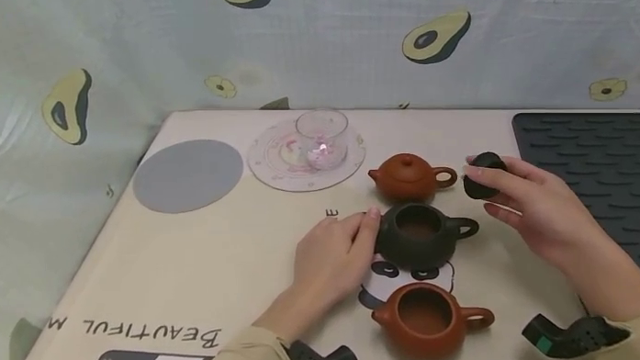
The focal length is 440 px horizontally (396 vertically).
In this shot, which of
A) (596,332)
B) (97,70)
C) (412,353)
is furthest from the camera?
(97,70)

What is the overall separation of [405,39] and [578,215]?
1.147ft

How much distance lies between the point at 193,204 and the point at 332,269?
0.23m

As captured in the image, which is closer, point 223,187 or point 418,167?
point 418,167

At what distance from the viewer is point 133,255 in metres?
0.55

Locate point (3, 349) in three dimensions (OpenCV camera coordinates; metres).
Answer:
(-0.300, 0.176, 0.453)

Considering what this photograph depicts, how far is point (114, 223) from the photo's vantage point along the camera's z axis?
23.26 inches

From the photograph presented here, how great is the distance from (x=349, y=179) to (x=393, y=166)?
0.268ft

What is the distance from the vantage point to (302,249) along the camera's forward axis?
1.675 feet

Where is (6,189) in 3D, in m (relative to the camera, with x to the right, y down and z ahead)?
(-0.286, 0.009, 0.414)

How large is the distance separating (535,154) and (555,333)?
1.040 ft

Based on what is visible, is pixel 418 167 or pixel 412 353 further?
pixel 418 167

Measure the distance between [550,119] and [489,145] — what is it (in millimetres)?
126

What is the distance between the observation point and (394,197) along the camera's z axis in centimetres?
56.5

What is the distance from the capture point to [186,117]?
2.422 ft

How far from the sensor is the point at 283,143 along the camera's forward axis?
0.68 meters

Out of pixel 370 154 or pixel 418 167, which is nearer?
pixel 418 167

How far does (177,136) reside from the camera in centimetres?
70.4

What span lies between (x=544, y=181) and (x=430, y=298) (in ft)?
0.62

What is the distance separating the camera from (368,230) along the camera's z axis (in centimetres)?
50.2

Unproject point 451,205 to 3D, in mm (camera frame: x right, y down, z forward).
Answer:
(167, 35, 567)

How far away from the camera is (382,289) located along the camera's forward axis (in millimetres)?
508

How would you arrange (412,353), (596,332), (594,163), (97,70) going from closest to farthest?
(596,332), (412,353), (97,70), (594,163)
